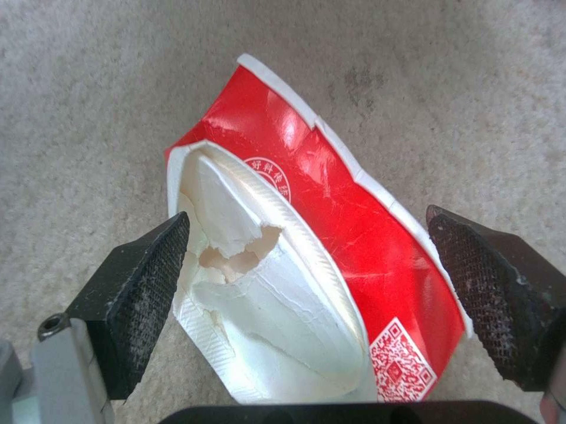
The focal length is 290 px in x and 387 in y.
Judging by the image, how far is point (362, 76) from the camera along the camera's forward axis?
19.8cm

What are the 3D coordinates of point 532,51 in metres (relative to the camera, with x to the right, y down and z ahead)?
(0.179, -0.086, 0.206)

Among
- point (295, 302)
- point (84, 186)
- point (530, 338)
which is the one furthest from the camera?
point (84, 186)

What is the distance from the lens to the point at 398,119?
7.58 inches

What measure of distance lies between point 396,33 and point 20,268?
266 millimetres

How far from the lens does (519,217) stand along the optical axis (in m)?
0.180

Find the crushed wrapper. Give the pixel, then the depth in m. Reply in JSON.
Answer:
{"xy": [354, 235], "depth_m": 0.156}

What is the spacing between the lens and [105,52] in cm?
19.8

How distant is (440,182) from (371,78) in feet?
0.227

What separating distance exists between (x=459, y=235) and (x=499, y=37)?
6.75 inches

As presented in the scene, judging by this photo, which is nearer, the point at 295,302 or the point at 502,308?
the point at 502,308

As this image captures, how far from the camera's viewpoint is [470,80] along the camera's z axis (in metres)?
0.200

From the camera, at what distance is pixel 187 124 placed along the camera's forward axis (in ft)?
0.622

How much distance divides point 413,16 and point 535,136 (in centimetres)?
10.3

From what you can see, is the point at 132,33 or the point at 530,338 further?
the point at 132,33

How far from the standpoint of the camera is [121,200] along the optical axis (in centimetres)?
17.8

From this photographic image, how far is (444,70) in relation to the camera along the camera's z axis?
0.201 m

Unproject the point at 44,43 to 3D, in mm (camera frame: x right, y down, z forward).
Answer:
(-164, -86, 198)
